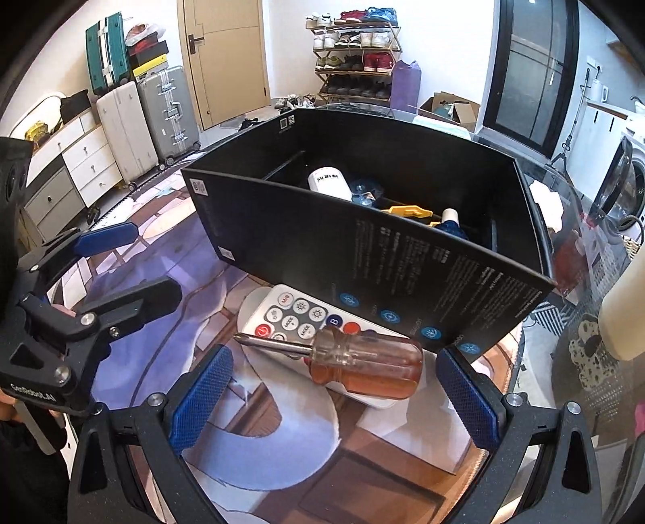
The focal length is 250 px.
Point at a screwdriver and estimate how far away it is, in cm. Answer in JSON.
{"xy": [375, 364], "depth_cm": 8.8}
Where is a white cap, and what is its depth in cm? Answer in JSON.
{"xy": [448, 213], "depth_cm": 16.7}
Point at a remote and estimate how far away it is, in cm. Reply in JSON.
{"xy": [290, 315], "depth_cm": 12.8}
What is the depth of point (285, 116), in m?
0.16
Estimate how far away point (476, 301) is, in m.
0.08
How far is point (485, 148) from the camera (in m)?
0.12
